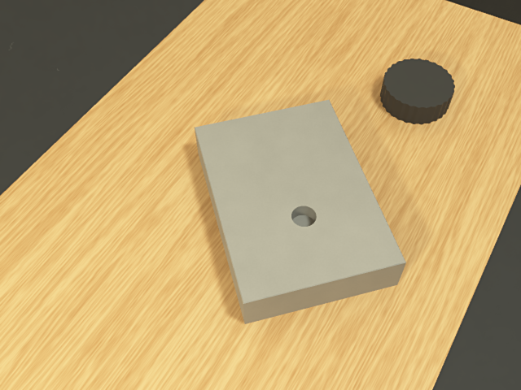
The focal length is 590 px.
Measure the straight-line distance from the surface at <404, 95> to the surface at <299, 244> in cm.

about 16 cm

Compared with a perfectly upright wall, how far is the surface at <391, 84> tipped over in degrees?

about 90 deg

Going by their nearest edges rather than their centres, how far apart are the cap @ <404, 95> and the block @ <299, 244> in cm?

about 5 cm

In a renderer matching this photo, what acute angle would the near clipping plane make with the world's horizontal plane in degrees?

about 36 deg

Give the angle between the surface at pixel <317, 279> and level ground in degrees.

about 1 deg

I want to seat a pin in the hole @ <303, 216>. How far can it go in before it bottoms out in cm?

about 1 cm

